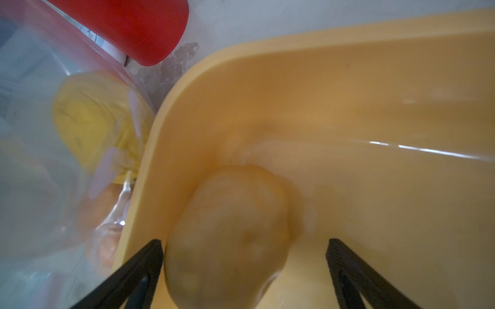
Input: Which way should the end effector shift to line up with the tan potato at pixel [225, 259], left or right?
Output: Left
